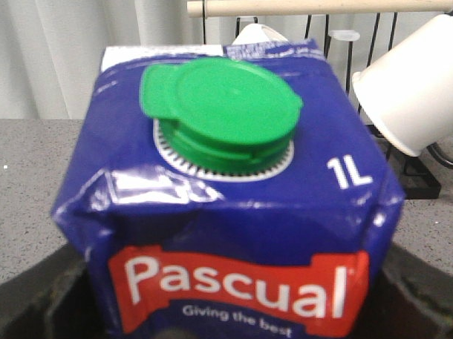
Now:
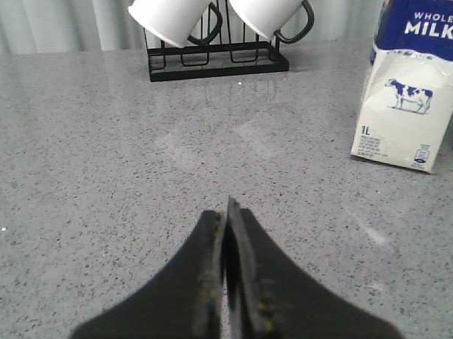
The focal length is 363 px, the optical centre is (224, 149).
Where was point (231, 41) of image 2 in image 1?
hidden
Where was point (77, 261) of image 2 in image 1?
out of view
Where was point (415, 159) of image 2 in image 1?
out of view
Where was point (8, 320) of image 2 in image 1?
out of view
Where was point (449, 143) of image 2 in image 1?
out of view
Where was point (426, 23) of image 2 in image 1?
out of view
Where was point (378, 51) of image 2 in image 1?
out of view
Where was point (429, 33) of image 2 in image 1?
out of view
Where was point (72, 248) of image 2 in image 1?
out of view
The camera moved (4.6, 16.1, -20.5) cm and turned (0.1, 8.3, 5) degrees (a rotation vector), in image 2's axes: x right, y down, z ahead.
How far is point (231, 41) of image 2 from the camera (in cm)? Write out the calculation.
Match in image 1: hidden, so can't triangulate
Depth by eye ~ 71.6 cm
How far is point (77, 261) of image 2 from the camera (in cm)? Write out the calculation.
Match in image 1: out of view, so can't triangulate
Depth by eye ~ 26.5 cm
